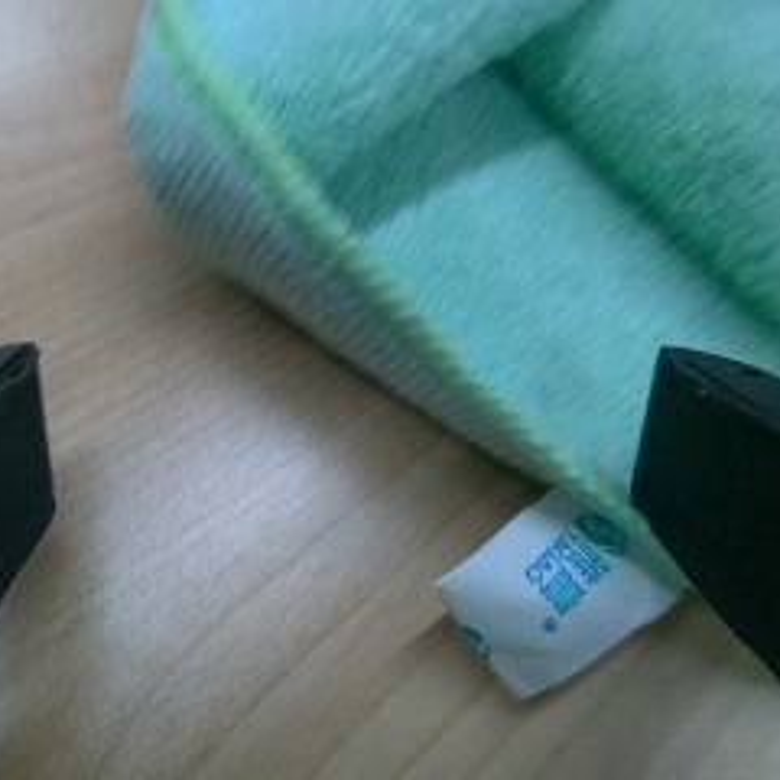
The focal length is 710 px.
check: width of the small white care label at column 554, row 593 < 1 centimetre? no
